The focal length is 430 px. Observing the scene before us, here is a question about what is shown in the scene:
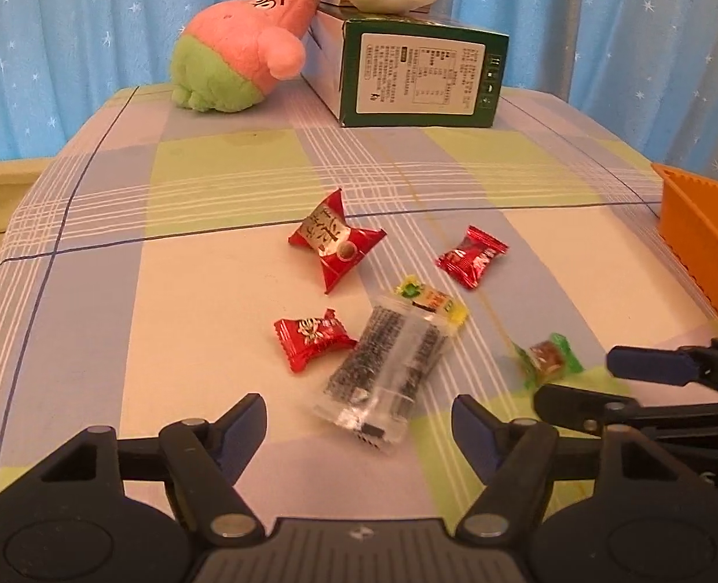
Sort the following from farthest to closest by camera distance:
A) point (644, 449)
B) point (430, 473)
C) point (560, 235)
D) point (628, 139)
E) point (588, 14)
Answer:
point (628, 139), point (588, 14), point (560, 235), point (430, 473), point (644, 449)

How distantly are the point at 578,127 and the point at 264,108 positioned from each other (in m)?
0.477

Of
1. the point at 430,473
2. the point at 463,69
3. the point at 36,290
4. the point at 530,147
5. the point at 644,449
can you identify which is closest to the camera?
the point at 644,449

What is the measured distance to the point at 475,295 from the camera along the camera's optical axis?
28.1 cm

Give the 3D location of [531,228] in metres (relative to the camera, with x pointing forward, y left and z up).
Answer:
(0.350, -0.148, 0.055)

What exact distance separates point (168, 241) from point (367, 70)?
28.0 cm

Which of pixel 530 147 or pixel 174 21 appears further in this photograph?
pixel 174 21

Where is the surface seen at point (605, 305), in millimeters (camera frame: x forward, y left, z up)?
(288, -185, -10)

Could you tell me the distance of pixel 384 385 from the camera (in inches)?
7.73

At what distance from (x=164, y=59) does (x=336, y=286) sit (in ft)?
2.406

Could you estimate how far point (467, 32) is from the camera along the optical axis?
0.418 m

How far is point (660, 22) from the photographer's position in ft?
1.992

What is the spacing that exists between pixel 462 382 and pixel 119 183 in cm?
33.2

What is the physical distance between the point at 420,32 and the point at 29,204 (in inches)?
17.09

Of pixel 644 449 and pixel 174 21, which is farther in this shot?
pixel 174 21

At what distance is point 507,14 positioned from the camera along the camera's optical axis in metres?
0.700

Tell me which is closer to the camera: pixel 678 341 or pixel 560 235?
pixel 678 341

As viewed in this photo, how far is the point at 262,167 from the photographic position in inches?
14.80

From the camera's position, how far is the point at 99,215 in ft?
1.010

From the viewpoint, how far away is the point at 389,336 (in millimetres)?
220

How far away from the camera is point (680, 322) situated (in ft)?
0.926

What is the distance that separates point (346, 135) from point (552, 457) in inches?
16.47

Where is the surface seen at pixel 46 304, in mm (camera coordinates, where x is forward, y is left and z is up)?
(236, 210, -8)
